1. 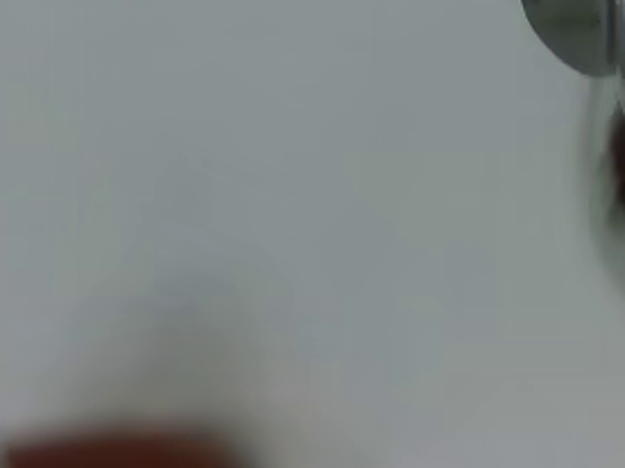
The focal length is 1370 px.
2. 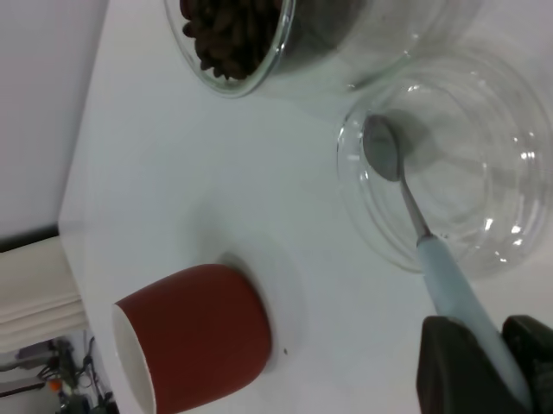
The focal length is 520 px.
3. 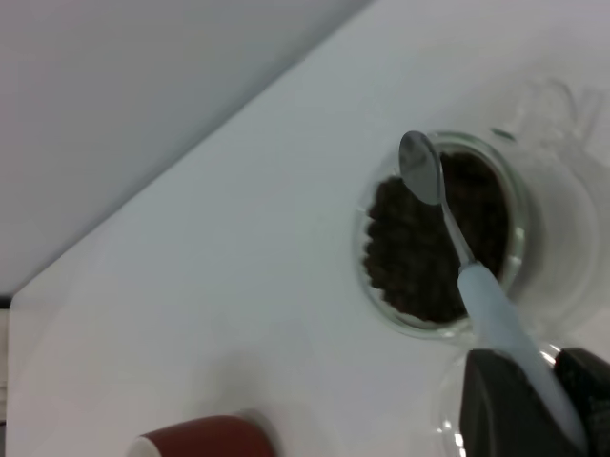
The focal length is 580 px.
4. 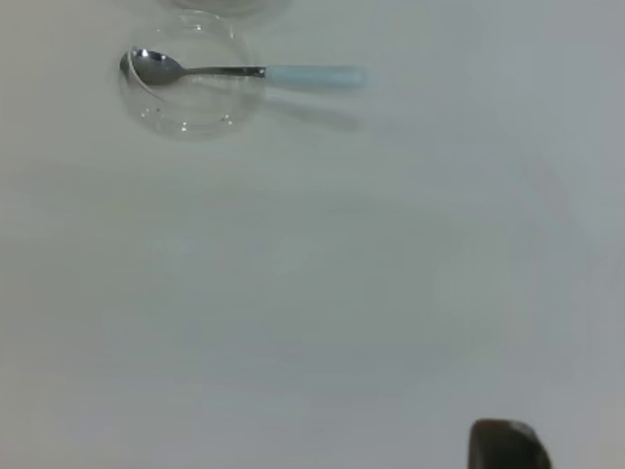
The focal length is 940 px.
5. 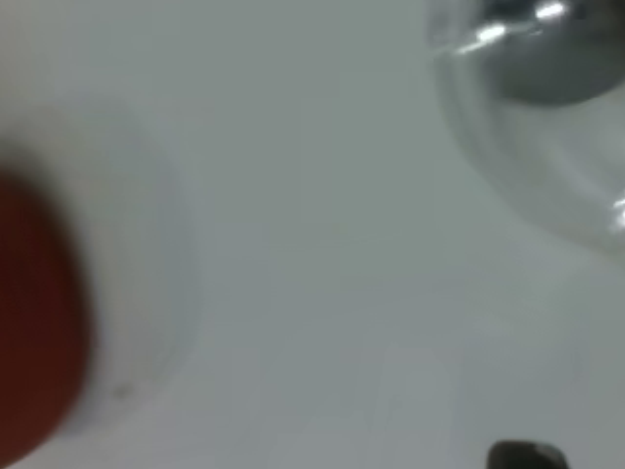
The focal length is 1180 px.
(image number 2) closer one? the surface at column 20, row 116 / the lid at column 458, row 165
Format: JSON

{"result": "lid at column 458, row 165"}

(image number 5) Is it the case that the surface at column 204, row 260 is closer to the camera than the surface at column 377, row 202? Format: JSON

{"result": false}

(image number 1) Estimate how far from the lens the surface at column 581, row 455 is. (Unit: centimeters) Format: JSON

{"result_cm": 35.1}

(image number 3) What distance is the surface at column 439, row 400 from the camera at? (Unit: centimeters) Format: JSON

{"result_cm": 31.4}

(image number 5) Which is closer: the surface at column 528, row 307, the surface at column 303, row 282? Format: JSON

{"result": "surface at column 528, row 307"}

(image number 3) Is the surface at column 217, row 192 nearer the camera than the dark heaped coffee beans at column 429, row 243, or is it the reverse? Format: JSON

{"result": "dark heaped coffee beans at column 429, row 243"}

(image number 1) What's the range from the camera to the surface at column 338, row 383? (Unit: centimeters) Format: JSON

{"result_cm": 41.4}

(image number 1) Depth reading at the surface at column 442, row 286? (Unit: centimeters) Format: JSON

{"result_cm": 38.9}

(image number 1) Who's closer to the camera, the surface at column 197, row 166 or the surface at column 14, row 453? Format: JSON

{"result": "surface at column 14, row 453"}

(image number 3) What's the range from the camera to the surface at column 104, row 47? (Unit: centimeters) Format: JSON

{"result_cm": 43.4}

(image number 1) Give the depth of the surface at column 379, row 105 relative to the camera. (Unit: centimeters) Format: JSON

{"result_cm": 41.4}

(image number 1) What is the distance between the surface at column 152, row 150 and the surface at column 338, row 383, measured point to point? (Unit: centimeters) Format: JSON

{"result_cm": 12.7}

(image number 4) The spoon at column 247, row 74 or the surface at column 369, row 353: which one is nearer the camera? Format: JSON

{"result": "surface at column 369, row 353"}

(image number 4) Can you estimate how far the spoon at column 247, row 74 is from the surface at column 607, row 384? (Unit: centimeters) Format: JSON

{"result_cm": 27.3}

